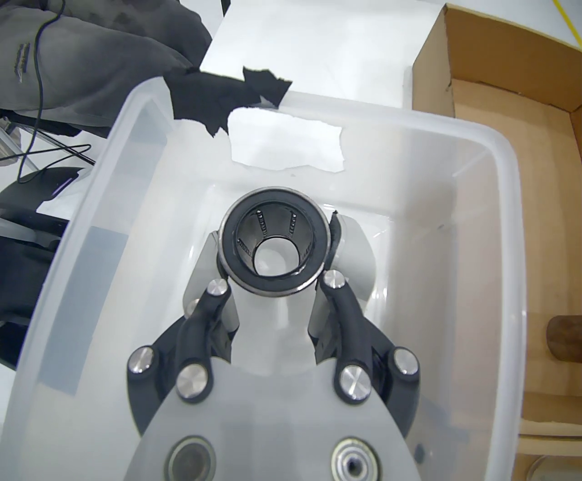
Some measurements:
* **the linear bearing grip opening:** 5.4 cm
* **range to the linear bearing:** 9.9 cm
